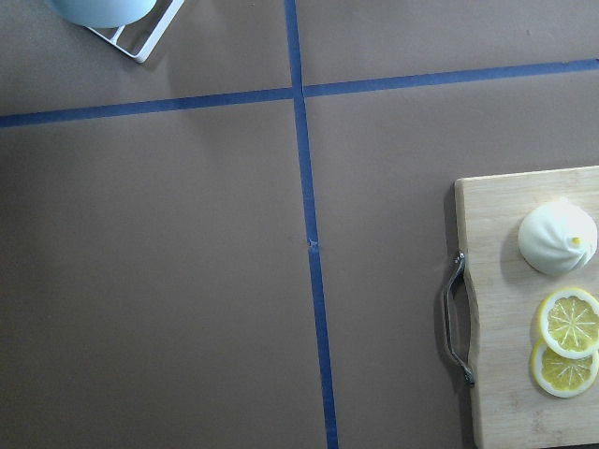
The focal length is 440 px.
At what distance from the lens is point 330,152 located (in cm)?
38.1

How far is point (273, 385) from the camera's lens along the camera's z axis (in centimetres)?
38.6

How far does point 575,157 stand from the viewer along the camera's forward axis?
0.38 meters

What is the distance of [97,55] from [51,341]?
255 mm

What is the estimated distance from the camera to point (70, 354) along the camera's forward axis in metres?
0.38

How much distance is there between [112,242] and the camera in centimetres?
38.2

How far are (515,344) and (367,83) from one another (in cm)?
25.8

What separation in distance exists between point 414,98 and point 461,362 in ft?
0.77

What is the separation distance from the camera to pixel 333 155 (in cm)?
38.1

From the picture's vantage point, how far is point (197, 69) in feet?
1.24

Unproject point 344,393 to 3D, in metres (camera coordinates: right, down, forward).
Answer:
(0.040, 0.148, 0.386)

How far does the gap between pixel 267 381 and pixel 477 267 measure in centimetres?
20.8

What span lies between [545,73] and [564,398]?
0.930 feet

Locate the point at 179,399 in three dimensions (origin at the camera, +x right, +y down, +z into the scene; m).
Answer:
(-0.107, 0.153, 0.386)

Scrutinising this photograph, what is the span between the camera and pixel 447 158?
38.1 centimetres

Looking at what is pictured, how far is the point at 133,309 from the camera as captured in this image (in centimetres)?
38.3

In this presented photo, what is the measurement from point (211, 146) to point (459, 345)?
0.28m

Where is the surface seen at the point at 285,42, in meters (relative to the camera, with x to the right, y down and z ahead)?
(-0.012, -0.160, 0.378)
